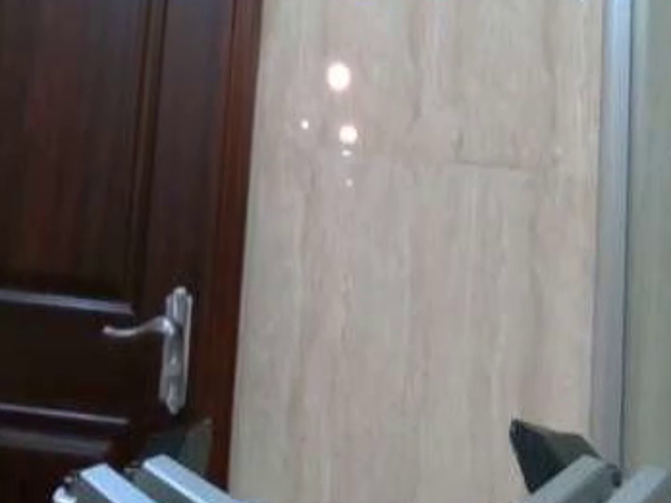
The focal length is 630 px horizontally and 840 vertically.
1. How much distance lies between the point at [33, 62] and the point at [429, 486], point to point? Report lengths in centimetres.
82.7 cm.
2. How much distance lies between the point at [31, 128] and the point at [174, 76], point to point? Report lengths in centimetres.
25.0 cm.
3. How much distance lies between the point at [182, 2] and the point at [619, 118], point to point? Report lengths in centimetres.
70.6 cm.
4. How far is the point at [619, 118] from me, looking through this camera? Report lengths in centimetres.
88.6 cm.
